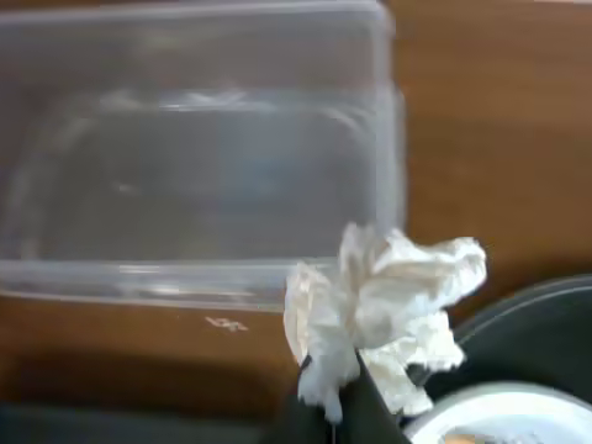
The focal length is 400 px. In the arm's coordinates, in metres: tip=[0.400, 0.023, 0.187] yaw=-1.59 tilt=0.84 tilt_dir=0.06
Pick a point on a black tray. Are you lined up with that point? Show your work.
Black tray: at (549, 338)
Where the gripper would land if lowered vertically: (360, 377)
Error right in the image: about 0.130 m
Error up in the image: about 0.026 m
Image right, in the arm's axes = (cos(yaw), sin(yaw)) = (cos(-1.59), sin(-1.59)) = (-0.019, -1.000)
Image up, in the arm's axes = (-sin(yaw), cos(yaw)) = (1.000, -0.019)
Move = error right * image right + error up * image up = 0.130 * (-0.019, -1.000) + 0.026 * (1.000, -0.019) = (0.024, -0.130) m
Target = tip + move = (0.400, 0.023) + (0.024, -0.130) = (0.424, -0.107) m
Length of the move = sqrt(0.024^2 + (-0.130)^2) = 0.132 m
Lined up (within 0.02 m)? 0.132 >= 0.02, so no
